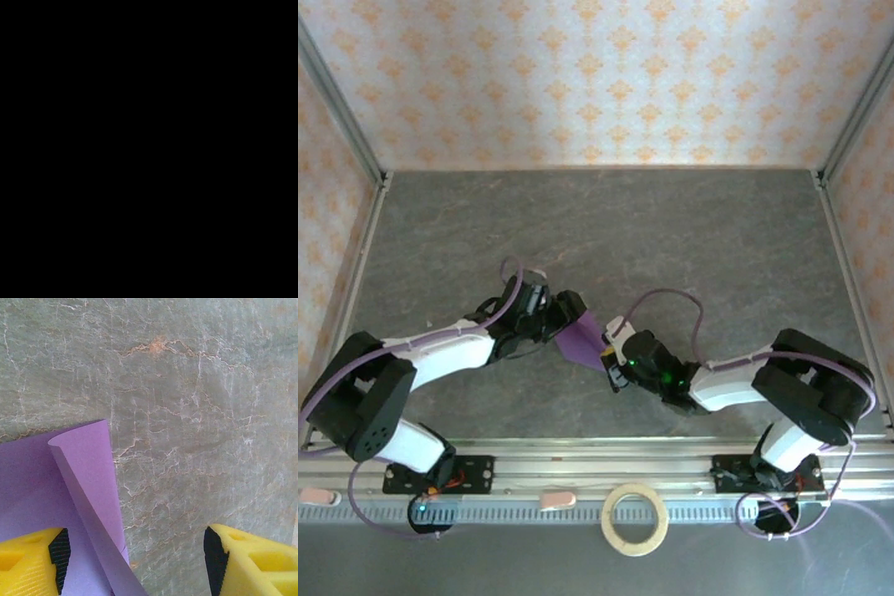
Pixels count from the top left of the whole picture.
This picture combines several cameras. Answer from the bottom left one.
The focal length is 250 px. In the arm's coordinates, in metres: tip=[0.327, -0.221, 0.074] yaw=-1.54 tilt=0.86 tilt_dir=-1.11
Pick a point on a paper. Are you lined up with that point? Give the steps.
Paper: at (85, 466)
Going straight down, the gripper lands at: (56, 502)
Offset right in the image ~ 0.020 m
Offset up in the image ~ 0.017 m
Image right, in the arm's axes = (cos(yaw), sin(yaw)) = (cos(-1.54), sin(-1.54)) = (0.031, -1.000)
Image up, in the arm's axes = (-sin(yaw), cos(yaw)) = (1.000, 0.031)
Move = offset right * image right + offset up * image up = 0.020 * (0.031, -1.000) + 0.017 * (1.000, 0.031) = (0.018, -0.019) m
New position = tip + move = (0.327, -0.221) + (0.018, -0.019) = (0.345, -0.240) m
Length of the move = sqrt(0.018**2 + (-0.019)**2) = 0.026 m
Lined up (within 0.02 m)? 0.026 >= 0.02, so no
